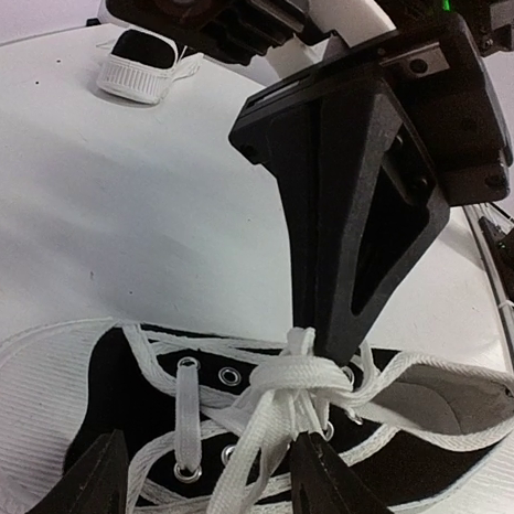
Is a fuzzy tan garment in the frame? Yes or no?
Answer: no
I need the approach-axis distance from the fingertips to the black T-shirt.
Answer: I don't see the black T-shirt anywhere in the frame.
